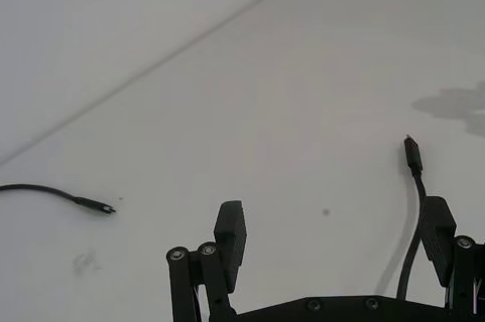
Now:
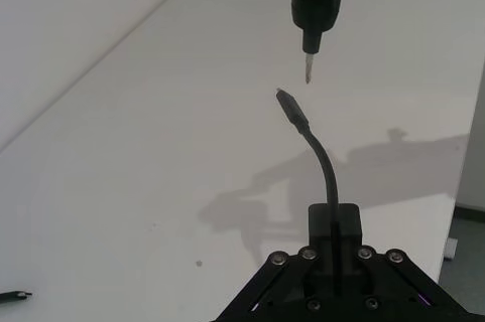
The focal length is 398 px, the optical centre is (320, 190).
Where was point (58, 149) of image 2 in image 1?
[216, 78]
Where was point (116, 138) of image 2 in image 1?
[270, 76]
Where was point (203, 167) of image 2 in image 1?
[353, 117]
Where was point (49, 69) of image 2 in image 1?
[223, 7]
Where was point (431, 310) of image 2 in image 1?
on the gripper
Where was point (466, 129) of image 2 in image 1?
out of view
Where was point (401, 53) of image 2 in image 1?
out of view
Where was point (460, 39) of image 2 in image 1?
out of view
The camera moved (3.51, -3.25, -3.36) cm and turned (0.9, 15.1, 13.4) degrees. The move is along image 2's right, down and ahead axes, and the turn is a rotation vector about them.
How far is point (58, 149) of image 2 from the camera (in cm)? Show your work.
Match in image 1: (216, 78)
Lens distortion: small
Corrected for the turn = (216, 78) rotated by (-0.9, -15.1, -13.4) degrees = (68, 115)
Parallax in y = 115 - 149 = -34 px
Pixels from centre = 115 - 190 = -75 px
Depth = (focal length * move down - pixels from centre * move ahead) / parallax = (398 * (-3.25) - (-75) * (-3.36)) / (-34) = (-1293.5 - 252) / (-34) = -1545.5 / (-34) = 45.5 cm
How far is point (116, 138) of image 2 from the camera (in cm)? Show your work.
Match in image 1: (270, 76)
Lens distortion: small
Corrected for the turn = (270, 76) rotated by (-0.9, -15.1, -13.4) degrees = (131, 102)
Parallax in y = 102 - 138 = -36 px
Pixels from centre = 102 - 190 = -88 px
Depth = (focal length * move down - pixels from centre * move ahead) / parallax = (398 * (-3.25) - (-88) * (-3.36)) / (-36) = (-1293.5 - 295.68) / (-36) = -1589.18 / (-36) = 44.1 cm
